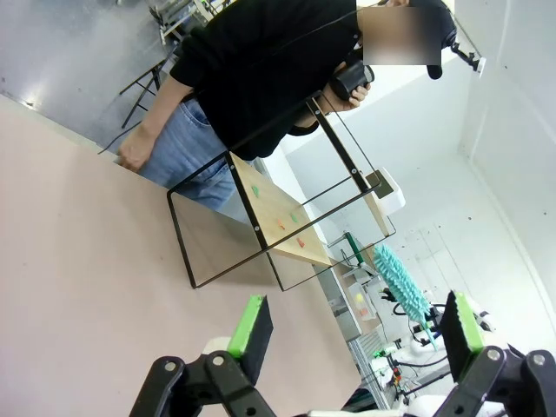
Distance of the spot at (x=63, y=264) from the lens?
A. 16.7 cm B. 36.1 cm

B. 36.1 cm

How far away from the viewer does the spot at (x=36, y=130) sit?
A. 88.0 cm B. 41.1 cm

B. 41.1 cm

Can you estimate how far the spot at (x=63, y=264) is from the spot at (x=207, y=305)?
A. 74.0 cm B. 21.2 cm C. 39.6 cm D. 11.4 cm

C. 39.6 cm

